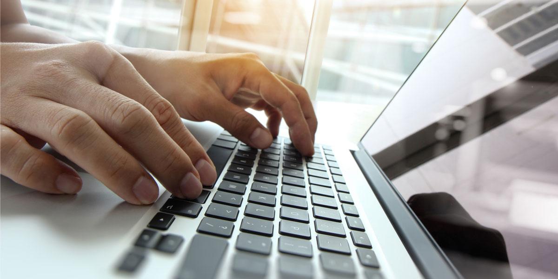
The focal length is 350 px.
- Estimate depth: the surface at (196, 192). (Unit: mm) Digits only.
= 166
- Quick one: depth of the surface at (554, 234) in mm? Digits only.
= 144
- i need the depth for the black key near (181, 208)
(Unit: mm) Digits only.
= 154
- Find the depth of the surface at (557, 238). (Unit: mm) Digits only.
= 142
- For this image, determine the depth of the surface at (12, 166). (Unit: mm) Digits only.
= 143
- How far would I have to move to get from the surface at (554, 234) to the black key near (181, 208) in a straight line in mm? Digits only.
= 158
